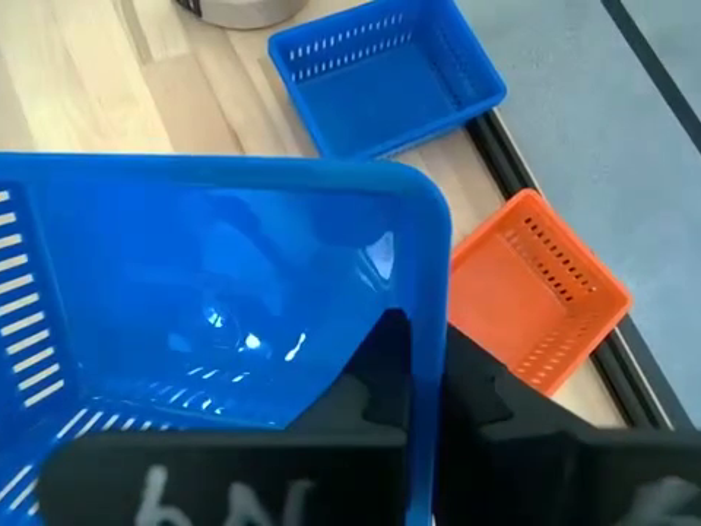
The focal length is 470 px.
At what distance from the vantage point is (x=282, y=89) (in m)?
0.410

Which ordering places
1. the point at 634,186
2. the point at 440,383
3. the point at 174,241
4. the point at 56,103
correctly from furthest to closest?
the point at 634,186, the point at 56,103, the point at 174,241, the point at 440,383

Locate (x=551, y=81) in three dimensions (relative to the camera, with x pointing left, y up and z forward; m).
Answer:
(-0.610, 0.552, 1.434)

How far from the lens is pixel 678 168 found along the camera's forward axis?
4.700 ft

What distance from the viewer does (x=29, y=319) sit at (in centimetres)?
16.3

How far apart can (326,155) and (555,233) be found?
0.181 meters

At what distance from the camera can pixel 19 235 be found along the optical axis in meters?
0.158

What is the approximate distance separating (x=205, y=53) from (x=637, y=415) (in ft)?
1.529

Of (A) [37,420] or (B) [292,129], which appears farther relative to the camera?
(B) [292,129]

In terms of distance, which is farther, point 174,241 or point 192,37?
point 192,37

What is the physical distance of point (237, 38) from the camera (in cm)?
41.5

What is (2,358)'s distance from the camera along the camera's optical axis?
156 millimetres

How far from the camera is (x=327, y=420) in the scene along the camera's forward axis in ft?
0.202

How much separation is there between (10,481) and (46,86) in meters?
0.342

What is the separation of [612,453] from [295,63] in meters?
0.383

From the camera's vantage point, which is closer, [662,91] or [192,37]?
[192,37]

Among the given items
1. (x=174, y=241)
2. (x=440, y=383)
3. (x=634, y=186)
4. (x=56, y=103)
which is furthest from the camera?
(x=634, y=186)

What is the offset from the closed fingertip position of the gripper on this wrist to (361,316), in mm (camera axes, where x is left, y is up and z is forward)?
(8, 2, 39)

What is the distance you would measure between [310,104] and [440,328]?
352mm

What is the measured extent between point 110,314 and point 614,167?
5.036ft

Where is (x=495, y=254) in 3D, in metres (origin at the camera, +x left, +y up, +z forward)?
(-0.119, 0.007, 0.389)

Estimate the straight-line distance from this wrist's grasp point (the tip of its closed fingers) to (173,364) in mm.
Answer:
95

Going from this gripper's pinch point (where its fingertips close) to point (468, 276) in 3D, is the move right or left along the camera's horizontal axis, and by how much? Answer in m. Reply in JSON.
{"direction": "right", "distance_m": 0.083}

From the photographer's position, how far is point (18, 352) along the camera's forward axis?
160 millimetres

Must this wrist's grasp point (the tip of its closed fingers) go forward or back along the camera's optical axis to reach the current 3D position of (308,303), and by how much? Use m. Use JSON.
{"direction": "forward", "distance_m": 0.041}

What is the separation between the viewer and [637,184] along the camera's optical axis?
4.575 feet

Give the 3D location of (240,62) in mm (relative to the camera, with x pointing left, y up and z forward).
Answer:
(95, 173, 410)
